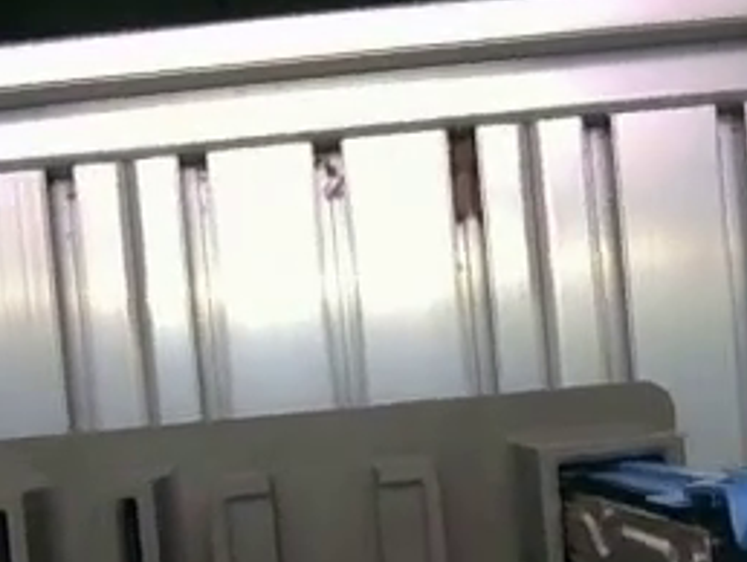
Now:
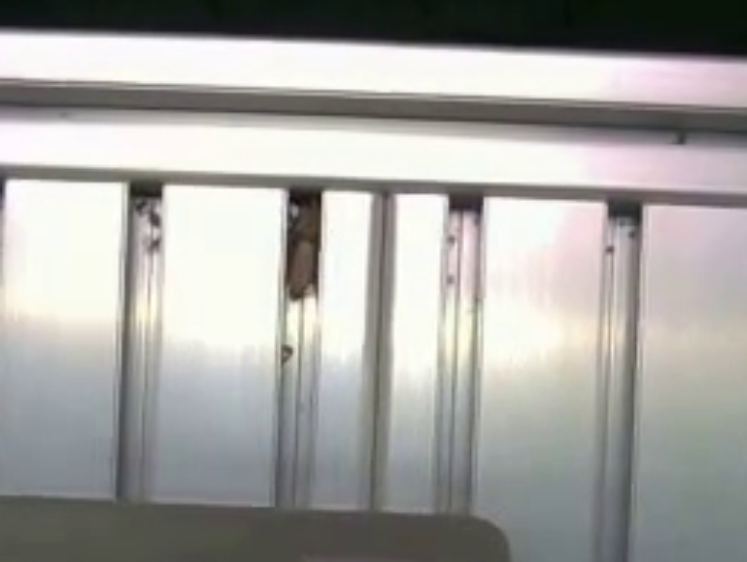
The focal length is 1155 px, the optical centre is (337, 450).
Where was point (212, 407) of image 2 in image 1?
[406, 322]
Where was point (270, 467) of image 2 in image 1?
[462, 366]
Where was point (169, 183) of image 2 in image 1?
[346, 138]
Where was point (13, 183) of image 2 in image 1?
[213, 156]
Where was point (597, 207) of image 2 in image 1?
[707, 110]
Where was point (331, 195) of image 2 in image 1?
[483, 130]
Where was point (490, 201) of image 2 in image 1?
[617, 117]
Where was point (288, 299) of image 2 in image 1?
[455, 223]
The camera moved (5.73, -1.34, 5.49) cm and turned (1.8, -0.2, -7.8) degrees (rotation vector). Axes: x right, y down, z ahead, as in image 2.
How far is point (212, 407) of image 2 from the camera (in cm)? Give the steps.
In image 1: (406, 322)
Lens distortion: small
Without the rotation = (406, 322) rotated by (-1.8, 0.2, 7.8) degrees = (424, 369)
Parallax in x = 424 - 212 = 212 px
Pixels from centre = 424 - 337 = 87 px
Depth = (focal length · move right - pixels from centre · move ahead) / parallax = (1155 · 5.73 - 87 · 5.49) / 212 = (6618.15 - 477.63) / 212 = 6140.52 / 212 = 29.0 cm
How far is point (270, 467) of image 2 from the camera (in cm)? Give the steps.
In image 1: (462, 366)
Lens distortion: small
Without the rotation = (462, 366) rotated by (-1.8, 0.2, 7.8) degrees = (474, 420)
Parallax in x = 474 - 270 = 204 px
Pixels from centre = 474 - 337 = 137 px
Depth = (focal length · move right - pixels from centre · move ahead) / parallax = (1155 · 5.73 - 137 · 5.49) / 204 = (6618.15 - 752.13) / 204 = 5866.02 / 204 = 28.8 cm
